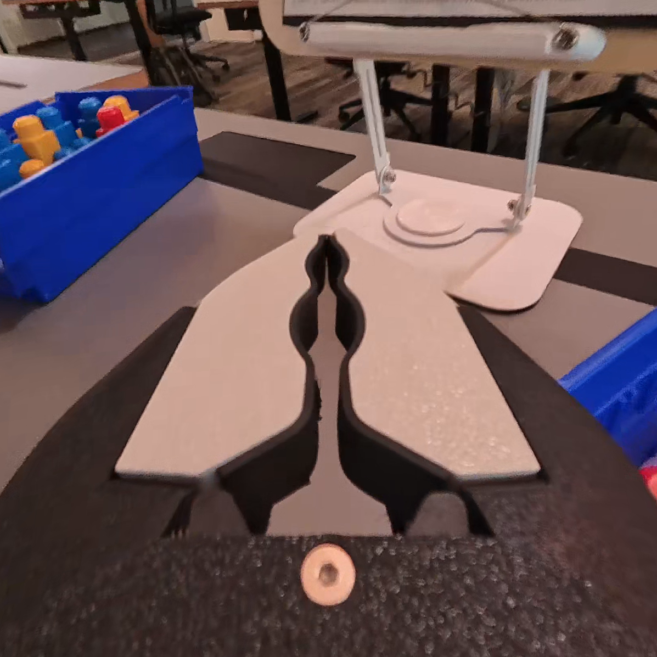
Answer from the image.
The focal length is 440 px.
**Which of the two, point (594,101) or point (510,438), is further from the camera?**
Point (594,101).

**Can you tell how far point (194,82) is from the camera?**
3.072 metres.

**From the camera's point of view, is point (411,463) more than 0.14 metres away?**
No.

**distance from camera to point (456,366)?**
0.083 metres.

